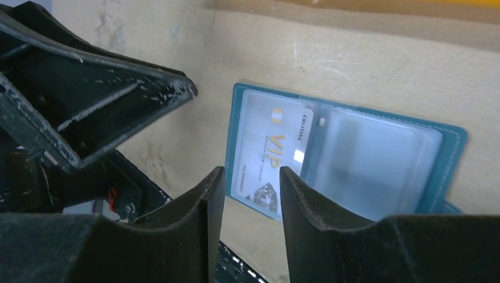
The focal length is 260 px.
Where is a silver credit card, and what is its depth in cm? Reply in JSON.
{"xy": [276, 117], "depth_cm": 19.2}
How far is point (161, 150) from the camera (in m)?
0.30
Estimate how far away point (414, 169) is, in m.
0.15
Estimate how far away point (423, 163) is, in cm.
14.5
